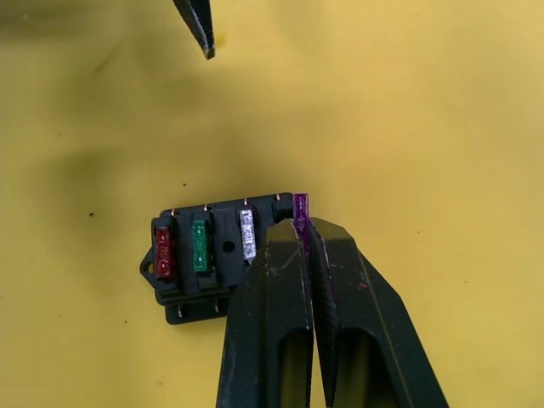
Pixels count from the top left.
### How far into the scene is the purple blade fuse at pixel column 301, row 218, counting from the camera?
It's about 0.097 metres away.

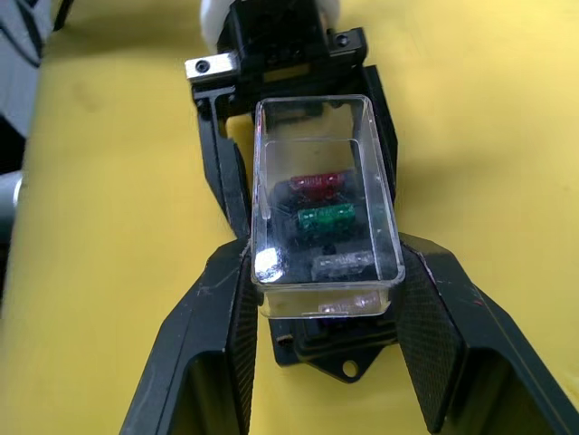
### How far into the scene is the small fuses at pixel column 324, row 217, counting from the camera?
It's about 0.097 metres away.

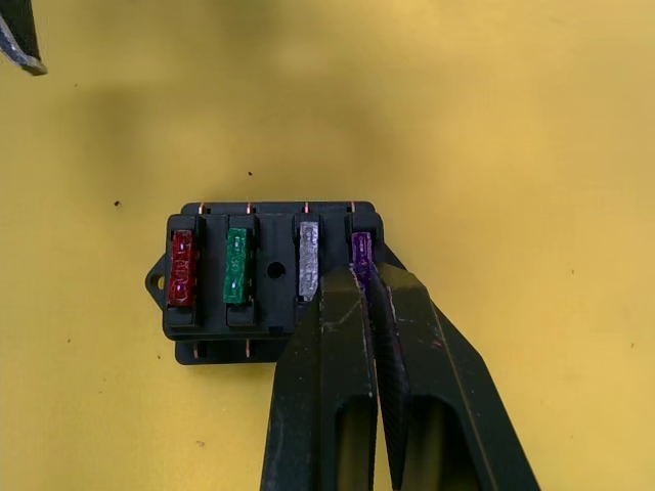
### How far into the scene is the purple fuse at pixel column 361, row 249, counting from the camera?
It's about 0.116 metres away.

